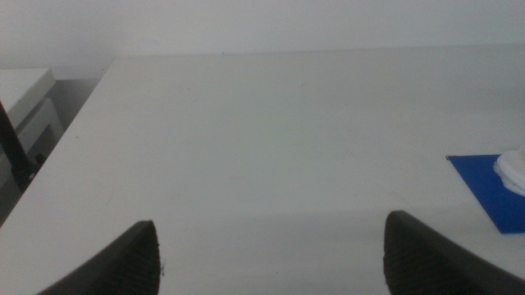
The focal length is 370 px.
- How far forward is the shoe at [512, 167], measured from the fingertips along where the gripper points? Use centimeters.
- 19.9 cm
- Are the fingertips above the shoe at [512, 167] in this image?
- no
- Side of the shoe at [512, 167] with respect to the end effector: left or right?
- right
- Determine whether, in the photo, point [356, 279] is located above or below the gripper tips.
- below
